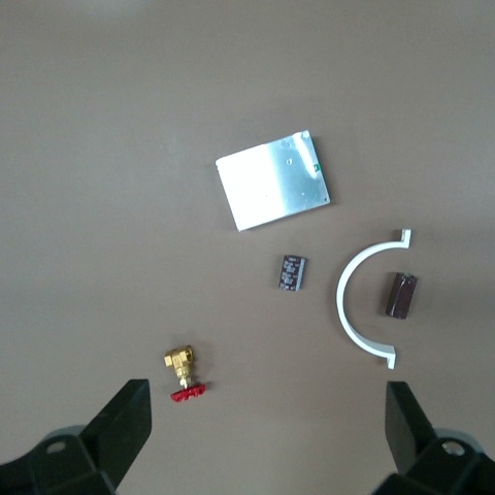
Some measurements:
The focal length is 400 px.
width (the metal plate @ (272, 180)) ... 13 centimetres.
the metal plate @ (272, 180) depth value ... 53 centimetres.
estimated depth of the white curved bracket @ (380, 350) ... 57 centimetres.
